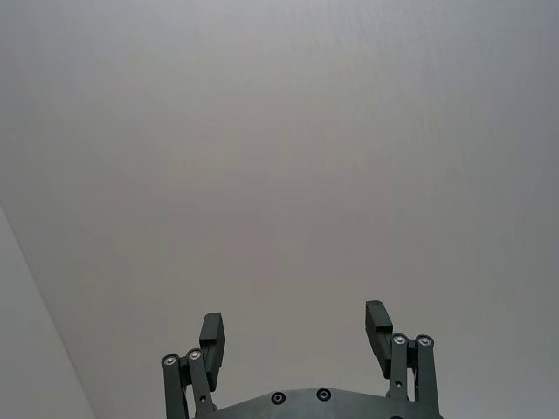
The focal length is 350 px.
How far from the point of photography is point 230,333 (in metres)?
0.467

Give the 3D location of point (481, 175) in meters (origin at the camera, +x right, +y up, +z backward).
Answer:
(0.212, 0.031, -0.361)

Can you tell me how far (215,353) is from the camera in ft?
0.525

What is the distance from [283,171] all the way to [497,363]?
34.1 cm

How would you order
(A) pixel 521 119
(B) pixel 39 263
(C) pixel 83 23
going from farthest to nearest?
(B) pixel 39 263 → (C) pixel 83 23 → (A) pixel 521 119

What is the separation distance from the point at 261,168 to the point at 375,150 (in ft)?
0.426

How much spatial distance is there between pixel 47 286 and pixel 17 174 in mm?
169

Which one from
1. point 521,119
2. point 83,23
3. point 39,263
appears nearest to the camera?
point 521,119

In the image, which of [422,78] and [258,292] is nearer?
[422,78]

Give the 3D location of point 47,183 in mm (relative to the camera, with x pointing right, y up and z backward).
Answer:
(-319, 28, -466)

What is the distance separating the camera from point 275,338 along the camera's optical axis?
454 mm

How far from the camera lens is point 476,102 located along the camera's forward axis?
1.136 ft

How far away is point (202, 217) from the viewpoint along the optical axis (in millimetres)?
434

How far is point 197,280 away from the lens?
1.498ft

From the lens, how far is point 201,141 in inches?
16.17

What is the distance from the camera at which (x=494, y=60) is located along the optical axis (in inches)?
13.18

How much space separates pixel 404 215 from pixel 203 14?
0.316m

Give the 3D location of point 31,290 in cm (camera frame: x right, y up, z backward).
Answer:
(-36.6, -12.6, -49.9)

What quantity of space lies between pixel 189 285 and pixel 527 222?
1.339 ft

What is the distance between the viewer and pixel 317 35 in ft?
1.181

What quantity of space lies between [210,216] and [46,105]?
25.7cm

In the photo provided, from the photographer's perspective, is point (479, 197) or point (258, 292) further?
point (258, 292)

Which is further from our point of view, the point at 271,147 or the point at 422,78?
the point at 271,147
